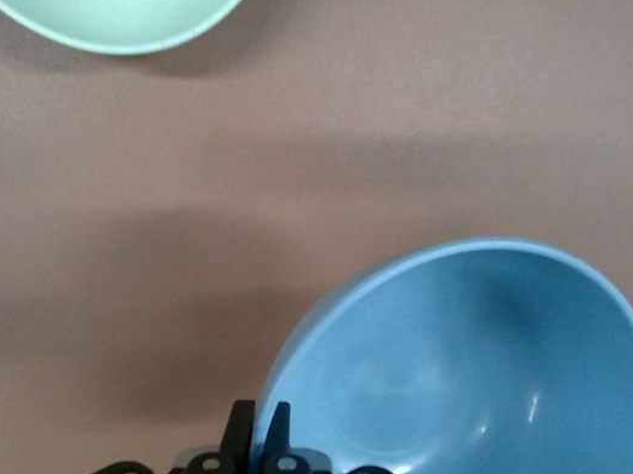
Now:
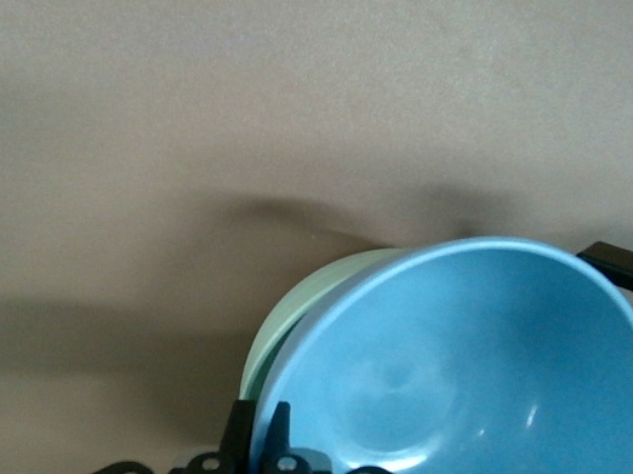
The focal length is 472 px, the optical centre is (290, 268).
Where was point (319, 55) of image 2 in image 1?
hidden
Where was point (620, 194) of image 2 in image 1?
out of view
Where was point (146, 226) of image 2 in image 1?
hidden
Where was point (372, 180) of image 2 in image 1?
hidden
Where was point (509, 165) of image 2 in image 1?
hidden
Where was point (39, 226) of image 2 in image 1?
hidden
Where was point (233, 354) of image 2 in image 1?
hidden
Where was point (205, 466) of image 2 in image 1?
on the gripper
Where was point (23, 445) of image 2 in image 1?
out of view
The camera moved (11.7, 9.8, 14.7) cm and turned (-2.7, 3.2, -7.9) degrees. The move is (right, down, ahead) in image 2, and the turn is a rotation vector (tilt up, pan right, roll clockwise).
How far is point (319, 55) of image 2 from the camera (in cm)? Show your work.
Match in image 1: hidden, so can't triangulate
Depth ≈ 18.4 cm
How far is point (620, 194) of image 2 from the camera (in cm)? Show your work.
Match in image 1: out of view, so can't triangulate
Depth ≈ 23.9 cm
